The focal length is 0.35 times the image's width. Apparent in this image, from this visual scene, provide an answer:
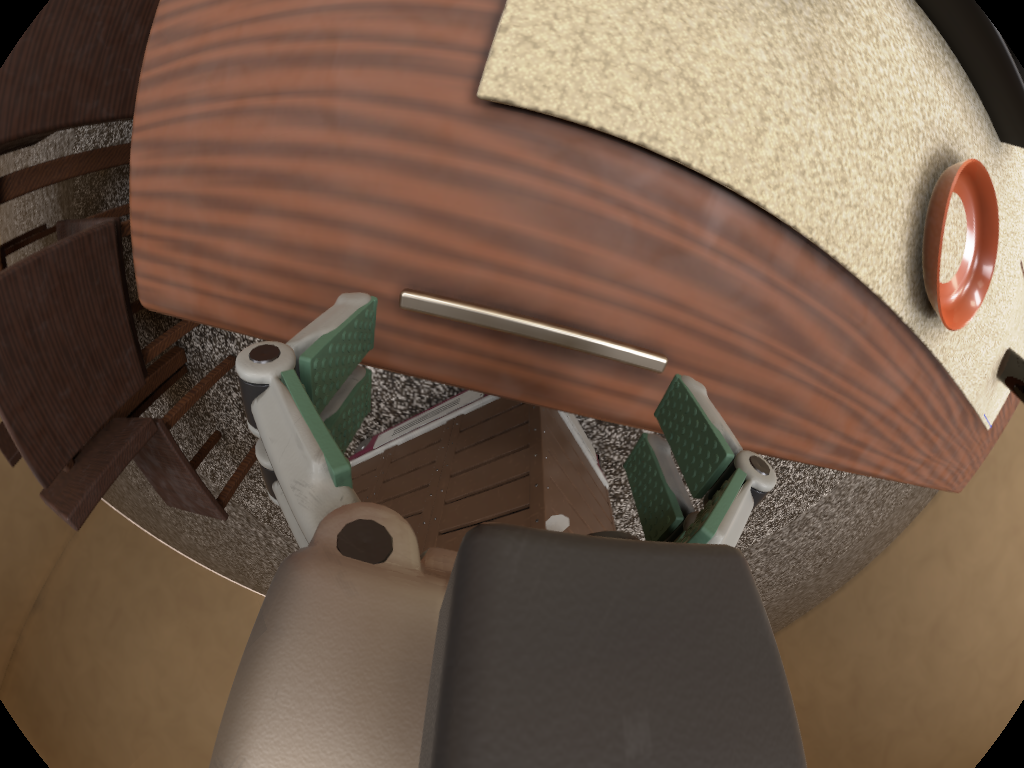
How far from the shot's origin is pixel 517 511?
610 millimetres

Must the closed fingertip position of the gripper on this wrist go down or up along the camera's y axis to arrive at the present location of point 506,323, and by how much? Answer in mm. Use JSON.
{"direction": "up", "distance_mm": 34}

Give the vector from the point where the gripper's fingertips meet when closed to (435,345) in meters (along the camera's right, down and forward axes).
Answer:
(-0.044, -0.025, 0.061)

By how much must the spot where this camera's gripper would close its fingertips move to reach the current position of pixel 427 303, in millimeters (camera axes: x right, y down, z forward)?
(-44, -44, 39)

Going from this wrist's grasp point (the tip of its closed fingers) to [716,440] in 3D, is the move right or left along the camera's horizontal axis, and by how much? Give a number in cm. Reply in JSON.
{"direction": "right", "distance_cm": 6.0}

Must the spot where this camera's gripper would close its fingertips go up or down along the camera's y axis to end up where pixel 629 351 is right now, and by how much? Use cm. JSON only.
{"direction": "up", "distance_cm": 2.1}

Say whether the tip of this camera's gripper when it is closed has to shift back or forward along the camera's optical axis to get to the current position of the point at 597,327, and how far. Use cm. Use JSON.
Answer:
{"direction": "forward", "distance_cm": 5.2}

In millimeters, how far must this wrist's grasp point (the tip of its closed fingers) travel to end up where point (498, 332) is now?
64

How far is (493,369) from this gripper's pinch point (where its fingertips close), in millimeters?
70

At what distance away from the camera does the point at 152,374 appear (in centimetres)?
89.1

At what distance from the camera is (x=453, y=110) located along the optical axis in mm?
130

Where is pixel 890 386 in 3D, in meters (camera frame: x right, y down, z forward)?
(0.341, 0.002, 0.198)

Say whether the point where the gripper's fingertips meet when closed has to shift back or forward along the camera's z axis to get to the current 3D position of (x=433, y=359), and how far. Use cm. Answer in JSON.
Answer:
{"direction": "forward", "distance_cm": 6.6}

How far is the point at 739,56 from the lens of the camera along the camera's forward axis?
95 millimetres

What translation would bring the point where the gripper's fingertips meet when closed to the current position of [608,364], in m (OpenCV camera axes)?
(0.053, -0.014, 0.064)

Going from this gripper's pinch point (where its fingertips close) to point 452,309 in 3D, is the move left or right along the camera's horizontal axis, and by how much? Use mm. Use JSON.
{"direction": "left", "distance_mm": 32}

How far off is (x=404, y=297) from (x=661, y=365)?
0.466 ft

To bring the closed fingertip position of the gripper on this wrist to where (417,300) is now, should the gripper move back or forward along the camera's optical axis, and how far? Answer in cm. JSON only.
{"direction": "forward", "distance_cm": 3.8}
